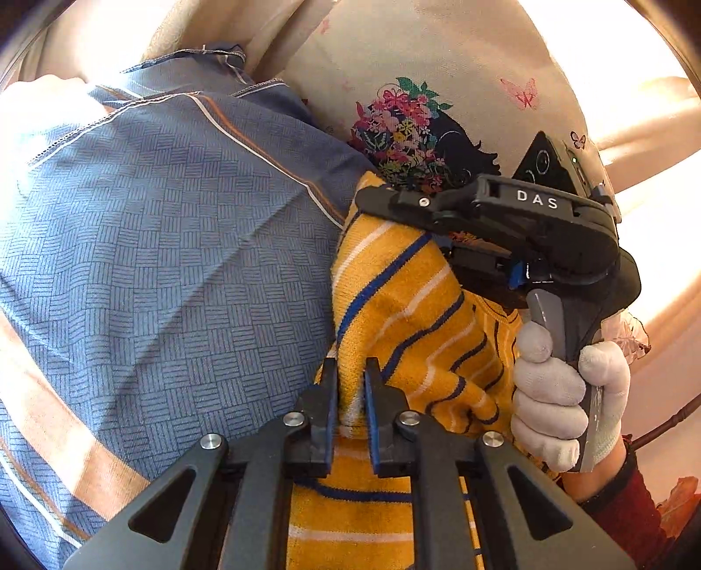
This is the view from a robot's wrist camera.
How far off is the yellow striped garment located at (394, 307) from pixel (276, 246)? A rough figure will do. Answer: 7cm
At what distance from the camera does pixel (298, 228) appear? A rough figure will do. Answer: 16cm
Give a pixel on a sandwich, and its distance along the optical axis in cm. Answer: Not found
